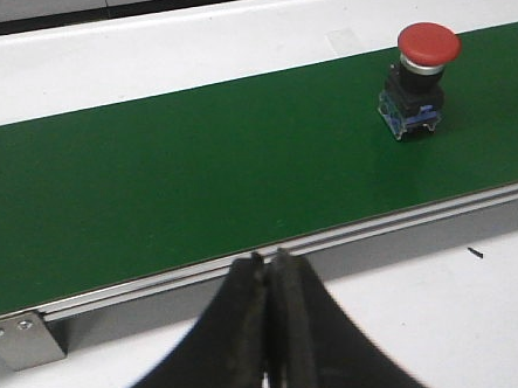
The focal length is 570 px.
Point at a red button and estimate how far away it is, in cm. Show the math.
Pixel: (427, 43)
Opposite edges: (399, 44), (461, 44)
Size in pixels = 461 - 399 = 62 px
Physical size ≈ 3.7 cm
Depth = focal length · physical size / size in pixels = 570 · 3.7 / 62 = 34.0 cm
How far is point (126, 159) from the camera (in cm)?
39.0
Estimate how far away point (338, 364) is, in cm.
7.7
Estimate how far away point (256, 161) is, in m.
0.389
